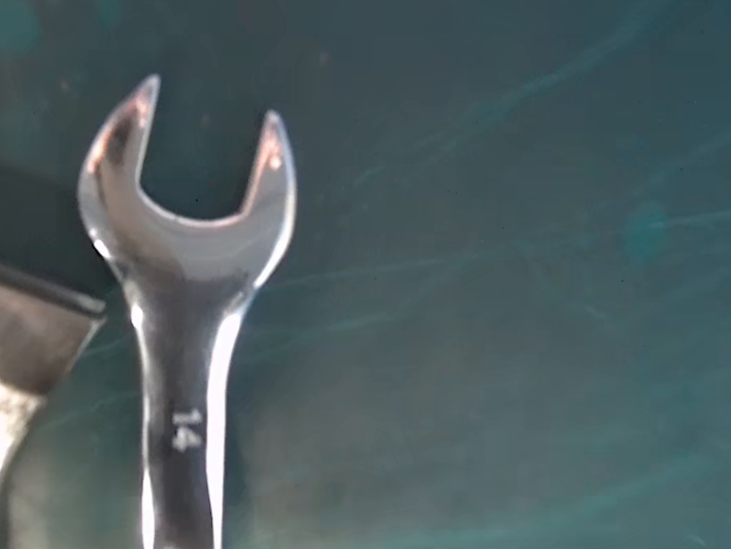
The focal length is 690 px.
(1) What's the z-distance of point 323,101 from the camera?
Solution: around 10.2 cm
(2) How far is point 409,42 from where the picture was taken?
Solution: around 10.5 cm
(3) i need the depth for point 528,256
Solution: around 11.9 cm
